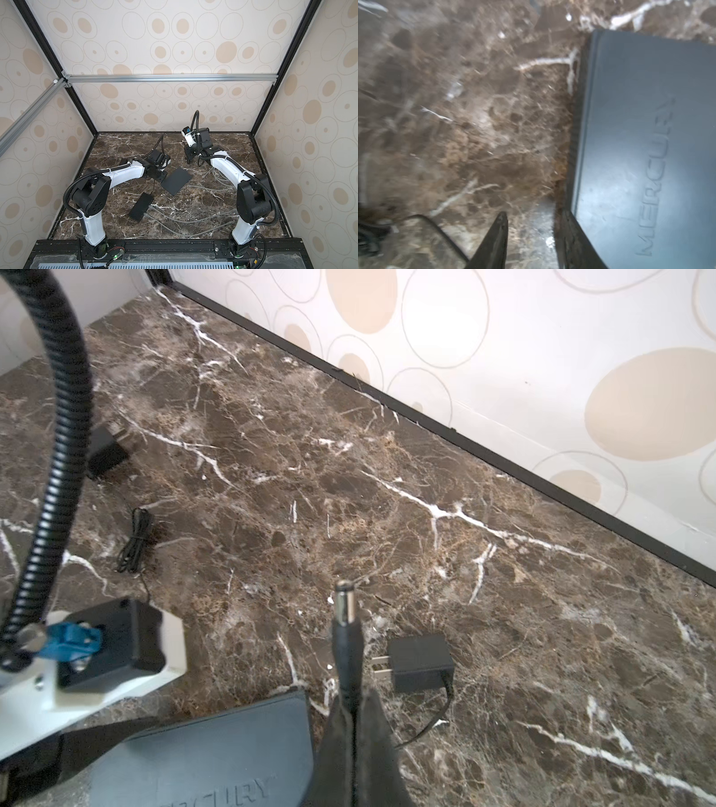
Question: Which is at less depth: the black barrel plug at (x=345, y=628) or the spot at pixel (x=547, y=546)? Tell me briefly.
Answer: I'd say the black barrel plug at (x=345, y=628).

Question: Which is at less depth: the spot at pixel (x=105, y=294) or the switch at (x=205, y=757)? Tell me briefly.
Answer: I'd say the switch at (x=205, y=757).

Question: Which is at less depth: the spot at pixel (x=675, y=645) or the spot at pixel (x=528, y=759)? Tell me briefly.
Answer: I'd say the spot at pixel (x=528, y=759).

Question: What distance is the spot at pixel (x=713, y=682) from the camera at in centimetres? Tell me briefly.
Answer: The depth is 27.2 cm.

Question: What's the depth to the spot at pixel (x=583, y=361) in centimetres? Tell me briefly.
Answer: About 28.4 cm.

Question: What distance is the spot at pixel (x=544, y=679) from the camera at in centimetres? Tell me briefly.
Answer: Looks like 27.1 cm.

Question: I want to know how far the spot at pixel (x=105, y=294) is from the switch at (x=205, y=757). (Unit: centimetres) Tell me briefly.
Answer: 70.7 cm or so.

